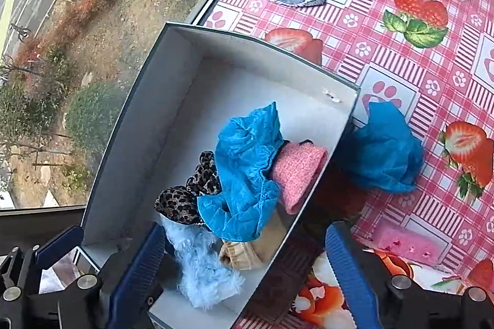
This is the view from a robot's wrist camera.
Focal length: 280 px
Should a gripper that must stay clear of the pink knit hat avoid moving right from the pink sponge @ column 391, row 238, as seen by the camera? no
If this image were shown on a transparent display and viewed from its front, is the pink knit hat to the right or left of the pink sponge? left
